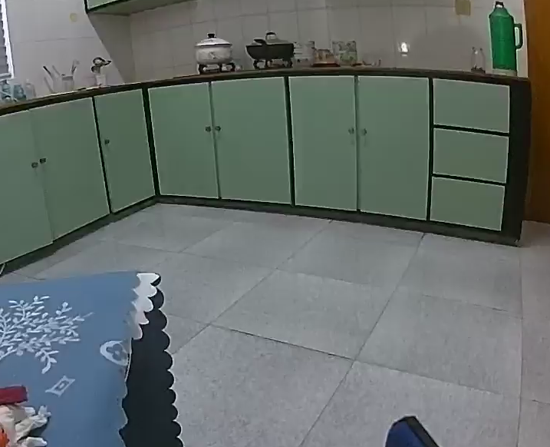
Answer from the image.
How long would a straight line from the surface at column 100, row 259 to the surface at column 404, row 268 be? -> 134.0 cm
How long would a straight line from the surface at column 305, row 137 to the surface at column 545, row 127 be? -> 135.2 cm
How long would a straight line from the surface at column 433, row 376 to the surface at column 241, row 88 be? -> 179.1 cm
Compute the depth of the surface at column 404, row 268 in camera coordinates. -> 183.7 cm
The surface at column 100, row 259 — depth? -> 205.9 cm
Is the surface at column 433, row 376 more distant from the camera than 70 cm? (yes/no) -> yes
